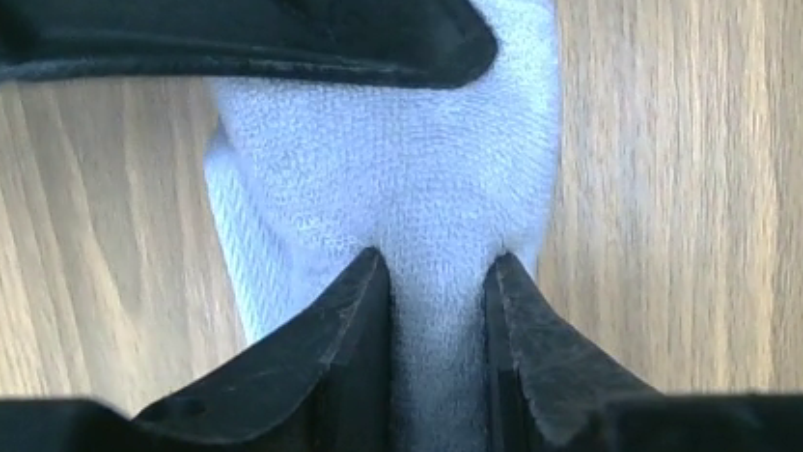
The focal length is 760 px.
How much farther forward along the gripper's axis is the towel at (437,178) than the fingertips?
0.007 metres.
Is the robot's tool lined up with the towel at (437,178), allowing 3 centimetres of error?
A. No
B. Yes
B
